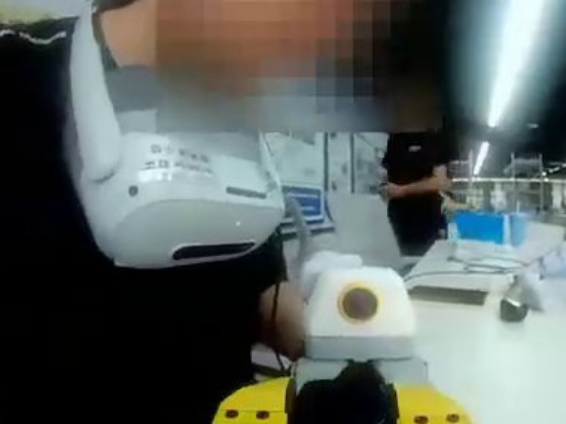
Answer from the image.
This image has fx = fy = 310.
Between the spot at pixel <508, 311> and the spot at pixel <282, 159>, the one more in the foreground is the spot at pixel <508, 311>.
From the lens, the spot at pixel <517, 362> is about 26.9 centimetres away.
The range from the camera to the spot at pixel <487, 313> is 44.5 centimetres.
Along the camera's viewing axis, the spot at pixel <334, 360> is 20.2 centimetres out.
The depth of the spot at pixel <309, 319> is 20.5 centimetres.
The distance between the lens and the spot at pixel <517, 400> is 20.0 centimetres.
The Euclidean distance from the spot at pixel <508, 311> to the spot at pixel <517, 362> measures 15.5 centimetres.
